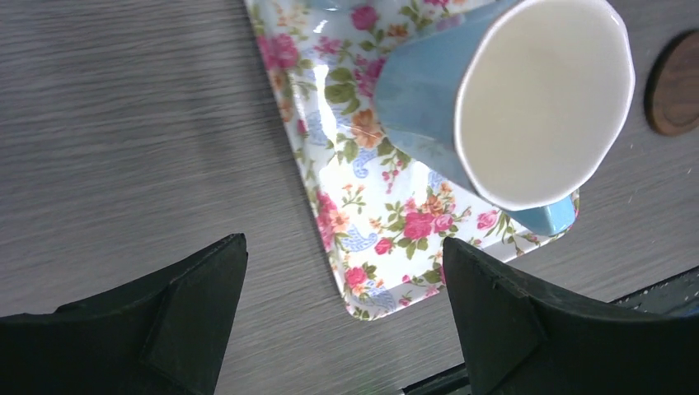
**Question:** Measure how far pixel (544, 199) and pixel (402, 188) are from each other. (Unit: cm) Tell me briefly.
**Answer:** The actual distance between pixel (544, 199) and pixel (402, 188) is close to 11.8 centimetres.

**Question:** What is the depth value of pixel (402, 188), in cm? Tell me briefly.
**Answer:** The camera is separated from pixel (402, 188) by 25.8 centimetres.

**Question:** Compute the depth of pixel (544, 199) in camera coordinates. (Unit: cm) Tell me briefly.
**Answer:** From the viewpoint of this photo, pixel (544, 199) is 14.9 centimetres away.

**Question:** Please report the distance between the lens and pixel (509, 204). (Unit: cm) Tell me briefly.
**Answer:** Measured from the camera, pixel (509, 204) is 14.5 centimetres away.

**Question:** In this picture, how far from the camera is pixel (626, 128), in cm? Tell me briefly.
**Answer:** Pixel (626, 128) lies at roughly 31.3 centimetres from the camera.

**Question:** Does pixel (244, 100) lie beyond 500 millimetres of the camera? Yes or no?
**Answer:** no

